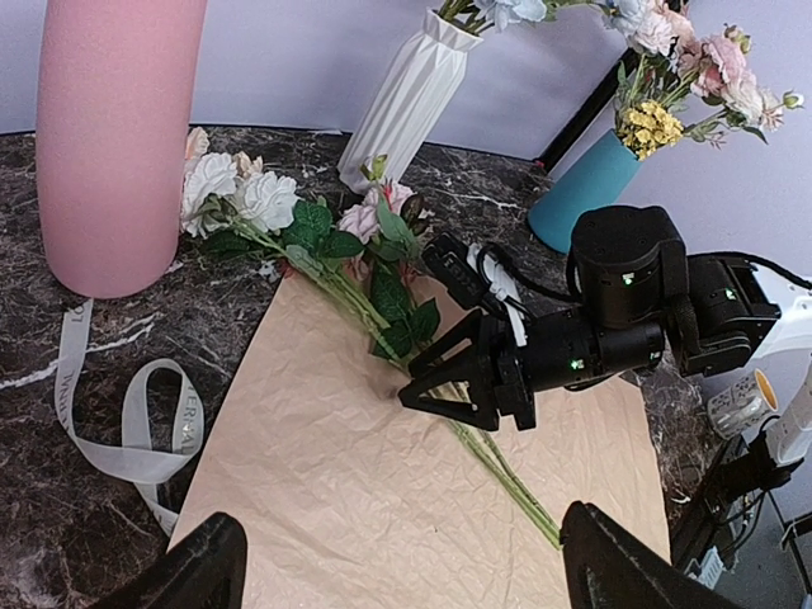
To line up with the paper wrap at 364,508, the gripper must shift left.
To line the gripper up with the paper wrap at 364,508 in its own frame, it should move 2.6 cm left and 17.7 cm down.
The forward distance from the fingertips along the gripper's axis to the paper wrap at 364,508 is 15.5 cm.
